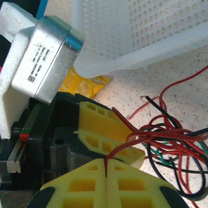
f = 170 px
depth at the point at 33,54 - 8.3 centimeters
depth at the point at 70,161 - 10.4 centimeters
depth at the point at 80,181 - 7.1 centimeters
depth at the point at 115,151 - 10.1 centimeters
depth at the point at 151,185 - 6.3 centimeters
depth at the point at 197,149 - 14.4 centimeters
